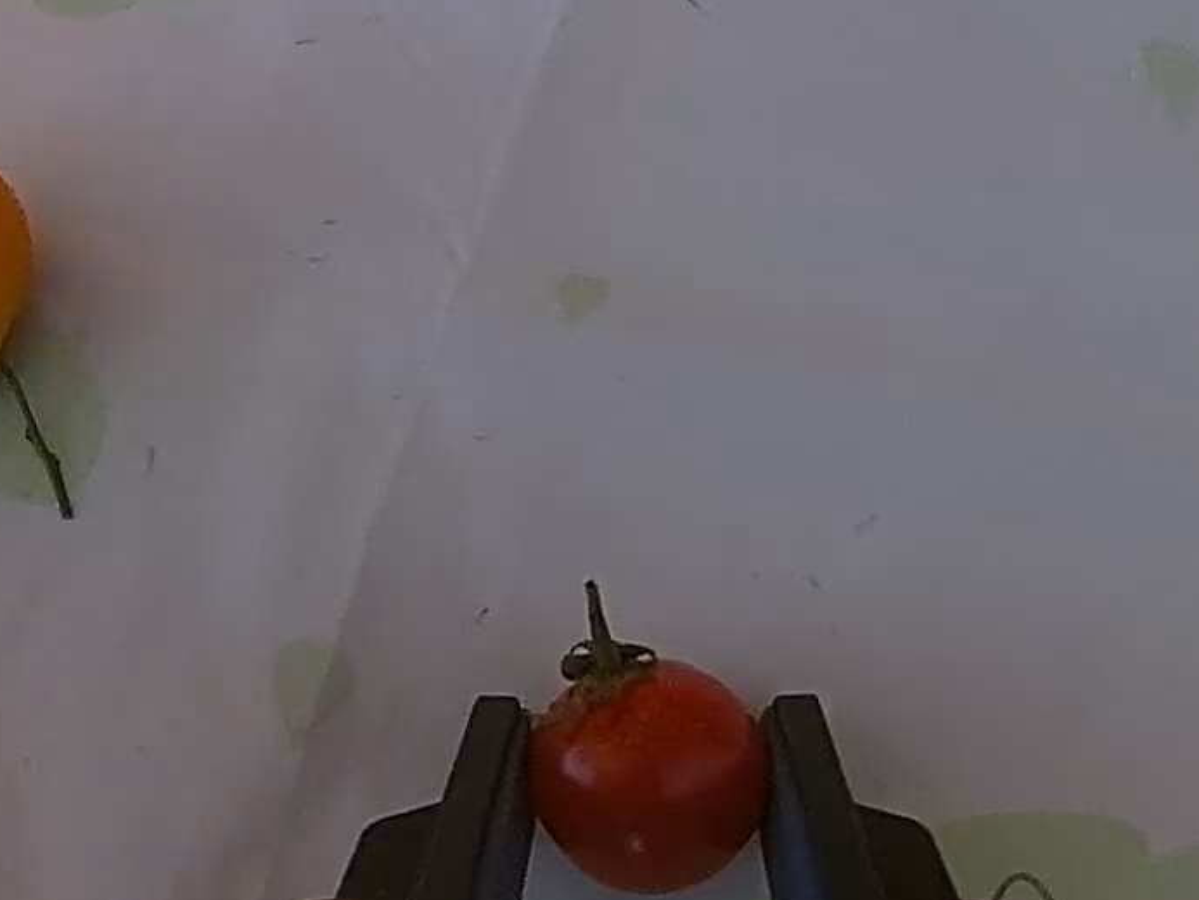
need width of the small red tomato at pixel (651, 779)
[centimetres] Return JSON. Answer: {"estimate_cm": 2.5}
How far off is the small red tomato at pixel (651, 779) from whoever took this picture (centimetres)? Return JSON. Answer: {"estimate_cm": 10.1}
